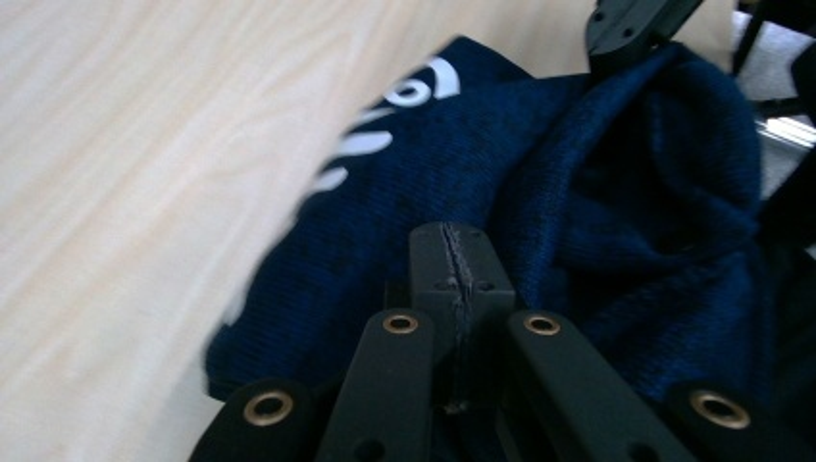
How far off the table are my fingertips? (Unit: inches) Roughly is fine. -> Approx. 3 in
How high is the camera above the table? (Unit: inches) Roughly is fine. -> Approx. 7 in
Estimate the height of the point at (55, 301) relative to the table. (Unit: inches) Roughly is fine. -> Approx. 0 in
